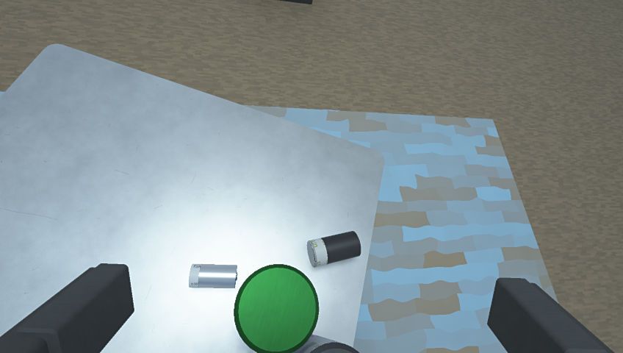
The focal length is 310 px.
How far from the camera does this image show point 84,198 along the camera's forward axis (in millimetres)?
372

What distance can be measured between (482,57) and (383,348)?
1.985m

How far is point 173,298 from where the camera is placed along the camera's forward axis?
0.349 metres

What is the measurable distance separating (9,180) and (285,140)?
335 millimetres

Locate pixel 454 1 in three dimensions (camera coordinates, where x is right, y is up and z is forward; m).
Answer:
(0.938, 1.145, 2.031)

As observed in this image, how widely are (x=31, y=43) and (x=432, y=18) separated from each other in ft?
6.779

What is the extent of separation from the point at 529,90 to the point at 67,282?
2.240 meters

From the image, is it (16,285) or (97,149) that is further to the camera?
(97,149)

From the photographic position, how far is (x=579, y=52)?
6.835 feet

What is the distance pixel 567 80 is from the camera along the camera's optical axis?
1.936m

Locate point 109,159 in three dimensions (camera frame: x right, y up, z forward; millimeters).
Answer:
(-259, 22, 396)

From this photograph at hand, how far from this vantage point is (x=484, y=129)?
54.7cm

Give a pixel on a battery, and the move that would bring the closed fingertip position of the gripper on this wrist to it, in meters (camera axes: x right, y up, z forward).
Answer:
(212, 276), offset (-0.109, -0.079, 0.259)

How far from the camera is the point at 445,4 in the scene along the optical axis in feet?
6.567

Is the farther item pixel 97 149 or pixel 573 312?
pixel 573 312

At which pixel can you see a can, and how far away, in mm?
(276, 309), 264 mm

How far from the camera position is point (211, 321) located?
34.7cm

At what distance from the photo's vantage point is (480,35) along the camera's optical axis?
194.1cm

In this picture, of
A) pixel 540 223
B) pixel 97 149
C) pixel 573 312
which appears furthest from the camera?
pixel 540 223
